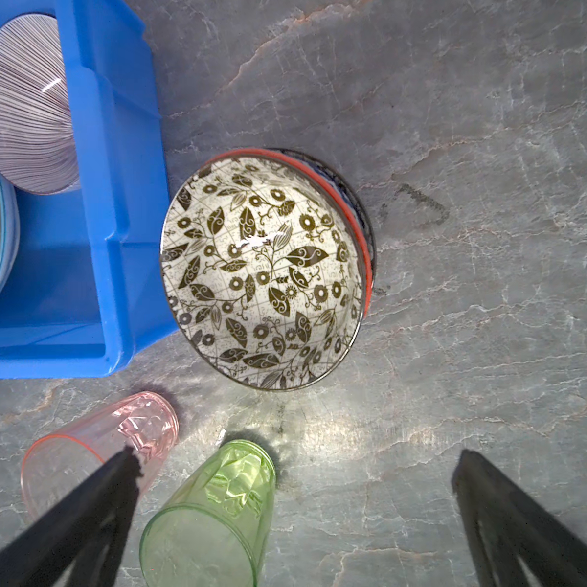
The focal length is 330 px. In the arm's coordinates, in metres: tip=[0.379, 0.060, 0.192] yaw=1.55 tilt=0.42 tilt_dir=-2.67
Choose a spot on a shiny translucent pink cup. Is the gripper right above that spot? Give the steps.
Shiny translucent pink cup: pixel (146, 422)
Going straight down, the gripper lands at: (322, 374)
Offset right in the picture: about -0.153 m
Offset up in the picture: about -0.075 m
Picture right, in the arm's axes = (cos(yaw), sin(yaw)) = (cos(1.55), sin(1.55)) = (0.021, 1.000)
Picture up, in the arm's axes = (-sin(yaw), cos(yaw)) = (-1.000, 0.021)
Move = offset right * picture right + offset up * picture up = -0.153 * (0.021, 1.000) + (-0.075) * (-1.000, 0.021) = (0.072, -0.155) m
Goal = tip + move = (0.379, 0.060) + (0.072, -0.155) = (0.451, -0.095) m
Length of the move = sqrt(0.072^2 + (-0.155)^2) = 0.171 m
Lined up (within 0.02 m)? 0.171 >= 0.02, so no
